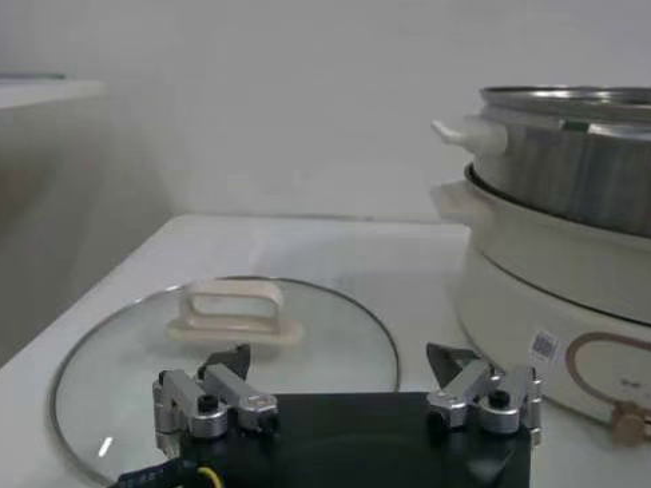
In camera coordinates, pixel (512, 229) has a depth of 326 mm.
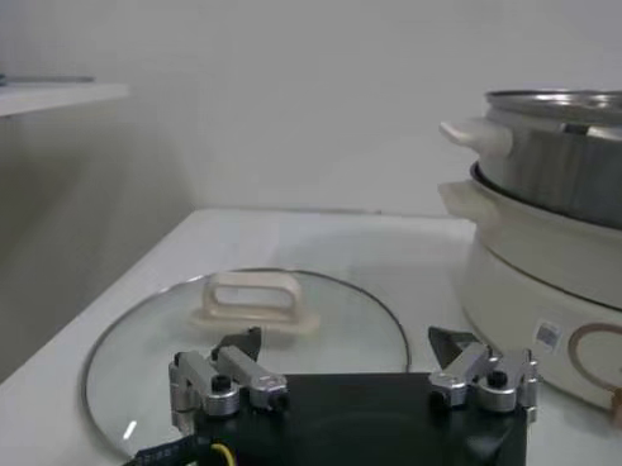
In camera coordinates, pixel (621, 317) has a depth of 272 mm.
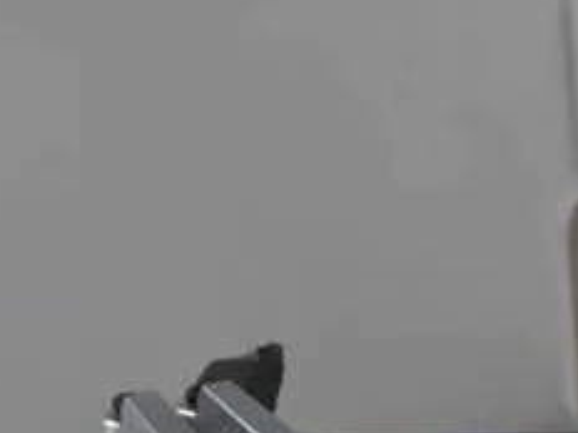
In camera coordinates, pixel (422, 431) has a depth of 664 mm.
